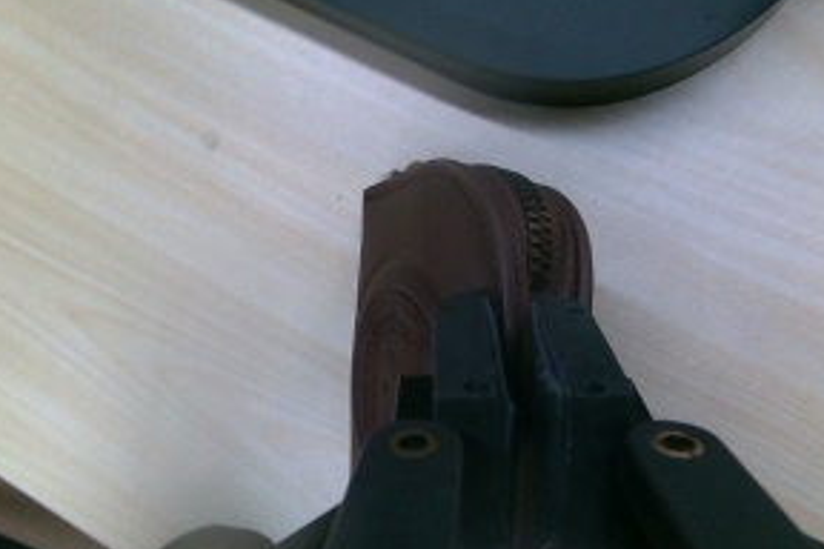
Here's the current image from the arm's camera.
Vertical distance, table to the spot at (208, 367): 0.0 cm
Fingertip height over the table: 8.4 cm
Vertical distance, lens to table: 19.5 cm
